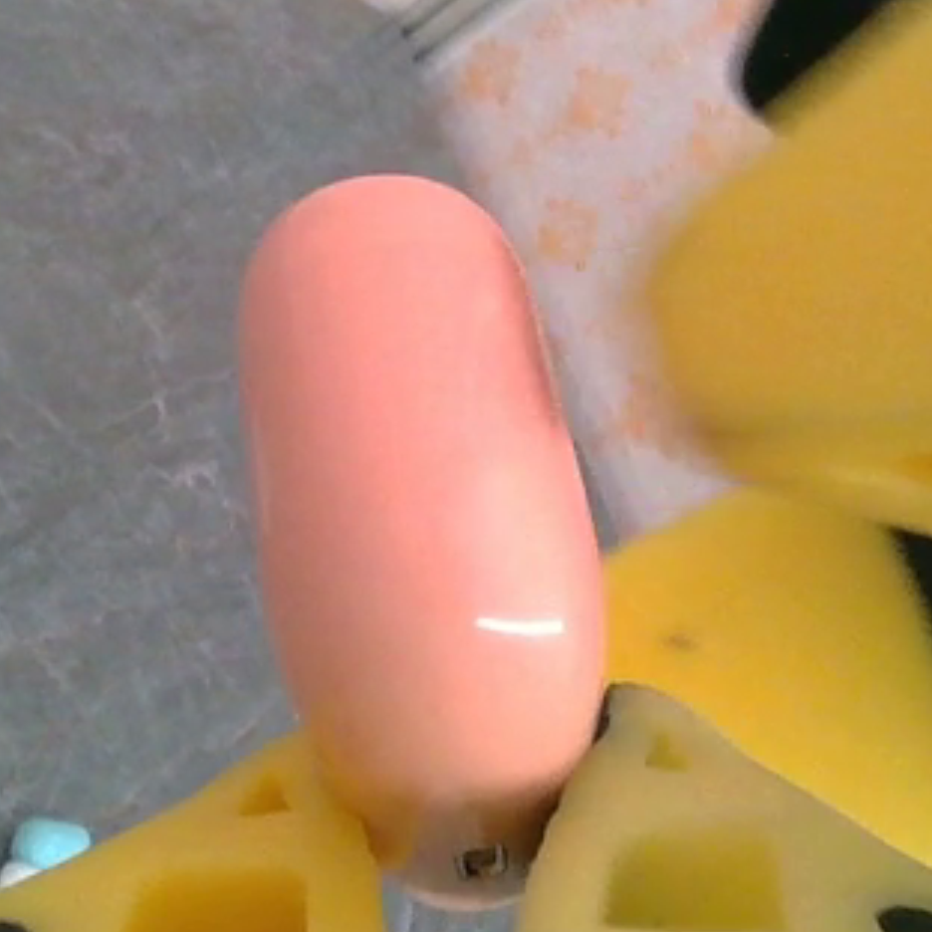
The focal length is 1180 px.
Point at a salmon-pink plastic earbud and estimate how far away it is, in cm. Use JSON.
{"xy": [425, 524], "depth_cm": 7.6}
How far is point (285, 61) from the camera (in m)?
0.68
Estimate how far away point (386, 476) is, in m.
0.08
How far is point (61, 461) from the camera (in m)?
0.40
